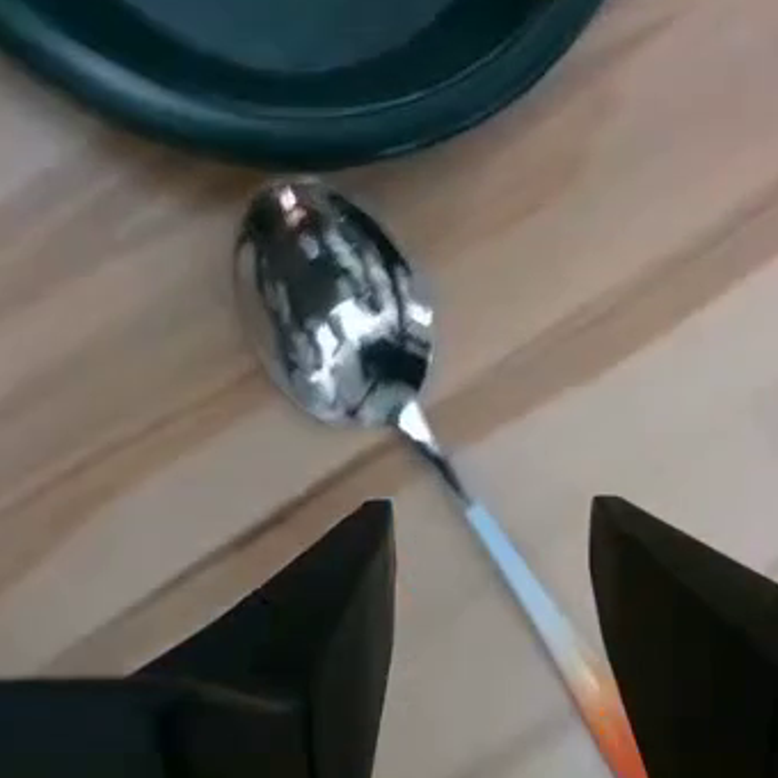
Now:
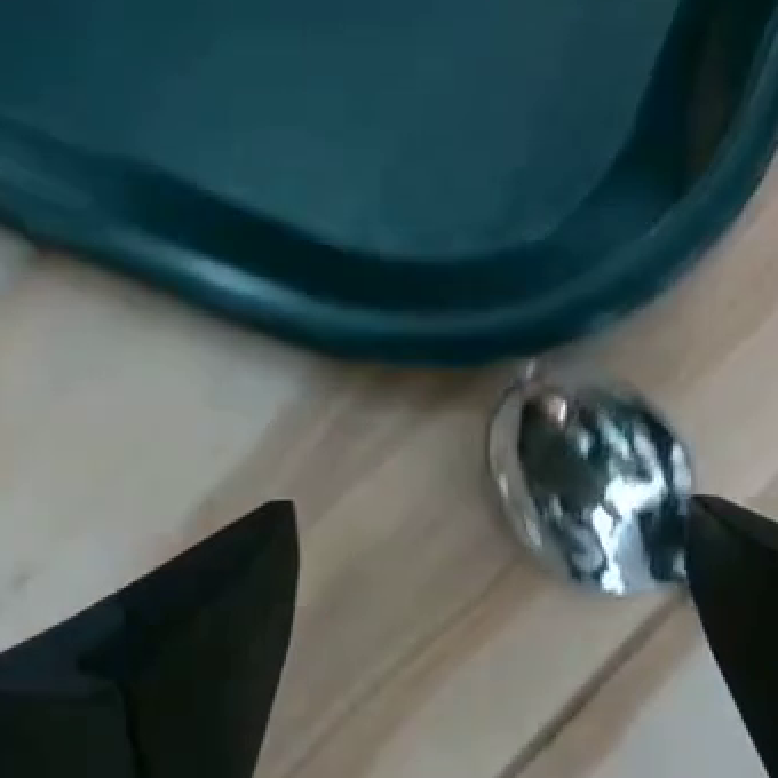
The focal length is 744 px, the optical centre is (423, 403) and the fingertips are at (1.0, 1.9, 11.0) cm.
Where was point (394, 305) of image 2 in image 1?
[185, 92]
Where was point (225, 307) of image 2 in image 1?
[27, 56]
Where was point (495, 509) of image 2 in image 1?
[243, 321]
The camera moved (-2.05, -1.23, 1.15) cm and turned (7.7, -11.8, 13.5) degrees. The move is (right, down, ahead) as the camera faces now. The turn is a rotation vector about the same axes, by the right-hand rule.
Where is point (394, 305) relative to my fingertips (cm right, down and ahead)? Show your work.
Match in image 1: (185, 92)
Lens distortion: small
Without the rotation = (185, 92) rotated by (-7.7, 11.8, -13.5) degrees = (302, 256)
Disparity in x = 302 - 394 = -92 px
Pixels from centre = 302 - 423 = -121 px
Depth = (focal length * move right - pixels from centre * move ahead) / disparity = (744 * (-2.05) - (-121) * 1.15) / (-92) = (-1525.2 - (-139.15)) / (-92) = -1386.05 / (-92) = 15.1 cm
Right of the camera = (x - centre x) * depth / focal length = (394 - 423) * 15.1 / 744 = -0.6 cm
Down from the camera = (y - centre y) * depth / focal length = (305 - 403) * 15.1 / 744 = -2.0 cm
Offset = (right, down, depth) - fingertips = (-0.6, -2.0, 15.1) - (1.0, 1.9, 11.0) = (-1.6, -3.9, 4.1) cm
Between the fingers? no
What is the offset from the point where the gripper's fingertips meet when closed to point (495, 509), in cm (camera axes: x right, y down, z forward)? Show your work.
Match in image 1: (243, 321)
Lens distortion: small
Without the rotation = (243, 321) rotated by (-7.7, 11.8, -13.5) degrees = (397, 447)
Disparity in x = 397 - 495 = -98 px
Pixels from centre = 397 - 423 = -26 px
Depth = (focal length * move right - pixels from centre * move ahead) / disparity = (744 * (-2.05) - (-26) * 1.15) / (-98) = (-1525.2 - (-29.9)) / (-98) = -1495.3 / (-98) = 15.3 cm
Right of the camera = (x - centre x) * depth / focal length = (495 - 423) * 15.3 / 744 = 1.5 cm
Down from the camera = (y - centre y) * depth / focal length = (509 - 403) * 15.3 / 744 = 2.2 cm
Offset = (right, down, depth) - fingertips = (1.5, 2.2, 15.3) - (1.0, 1.9, 11.0) = (0.5, 0.3, 4.3) cm
Between the fingers? no
